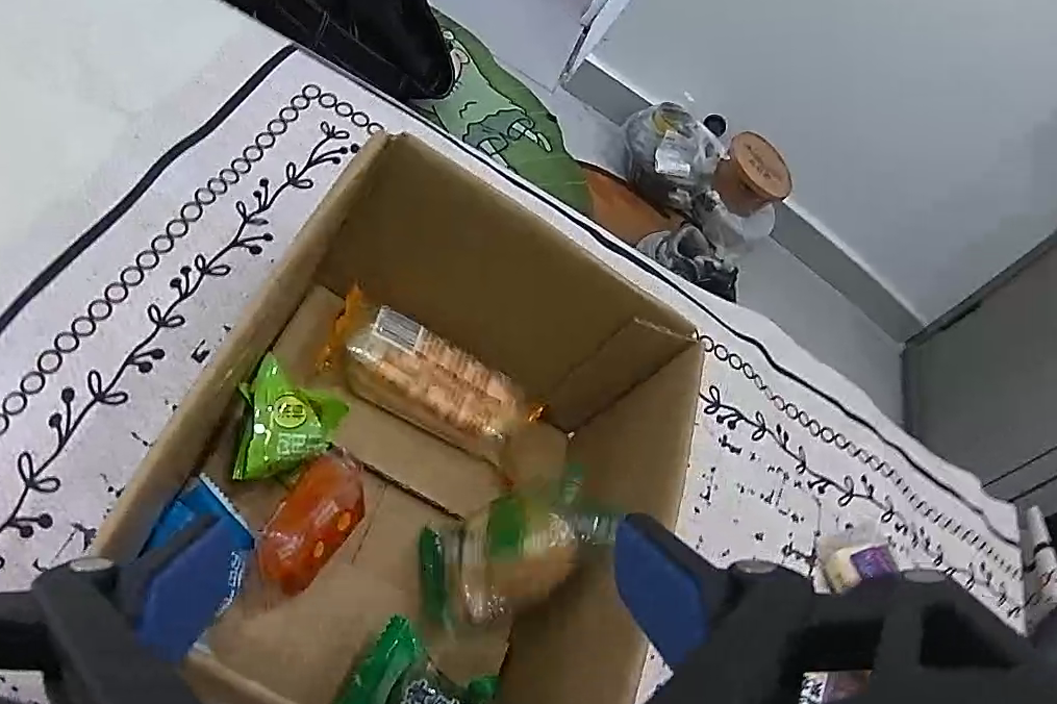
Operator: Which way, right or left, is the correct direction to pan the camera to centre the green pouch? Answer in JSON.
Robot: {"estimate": "left"}
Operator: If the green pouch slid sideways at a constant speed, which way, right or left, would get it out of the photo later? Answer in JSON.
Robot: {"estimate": "right"}
